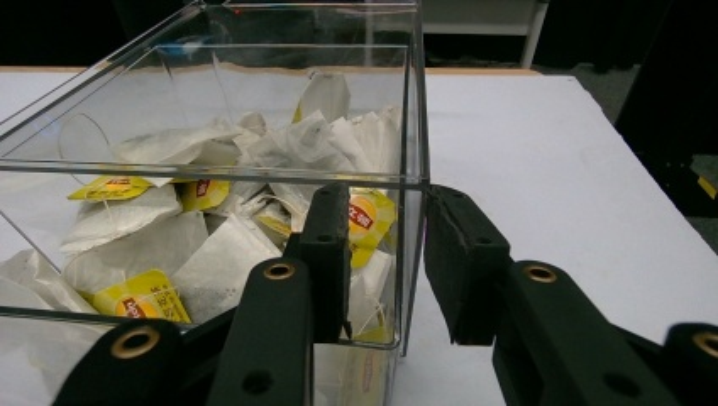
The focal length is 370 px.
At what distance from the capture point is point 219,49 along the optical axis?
260 mm

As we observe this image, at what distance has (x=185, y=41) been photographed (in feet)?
0.751

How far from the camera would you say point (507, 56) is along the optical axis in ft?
6.135

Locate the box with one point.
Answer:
(415, 127)

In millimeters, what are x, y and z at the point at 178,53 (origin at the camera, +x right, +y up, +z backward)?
(-109, 92, -223)

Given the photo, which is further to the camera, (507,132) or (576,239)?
(507,132)

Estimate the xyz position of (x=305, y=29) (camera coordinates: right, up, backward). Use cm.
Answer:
(-3.6, 12.2, -25.5)

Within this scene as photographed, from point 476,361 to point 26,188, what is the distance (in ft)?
0.654

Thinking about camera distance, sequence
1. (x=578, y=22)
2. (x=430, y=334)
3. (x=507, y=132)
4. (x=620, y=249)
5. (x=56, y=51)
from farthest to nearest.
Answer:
(x=578, y=22) → (x=56, y=51) → (x=507, y=132) → (x=620, y=249) → (x=430, y=334)

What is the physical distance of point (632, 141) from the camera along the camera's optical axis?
3.893 feet

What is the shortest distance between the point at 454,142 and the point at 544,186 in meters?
0.080

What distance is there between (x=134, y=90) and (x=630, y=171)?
13.12 inches

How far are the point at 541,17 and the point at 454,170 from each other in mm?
1738

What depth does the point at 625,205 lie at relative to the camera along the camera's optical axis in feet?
0.812

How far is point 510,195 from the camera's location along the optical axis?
0.259 metres

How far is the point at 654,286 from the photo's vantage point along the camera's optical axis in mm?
201

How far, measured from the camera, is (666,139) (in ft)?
3.634

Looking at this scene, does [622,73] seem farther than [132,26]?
Yes
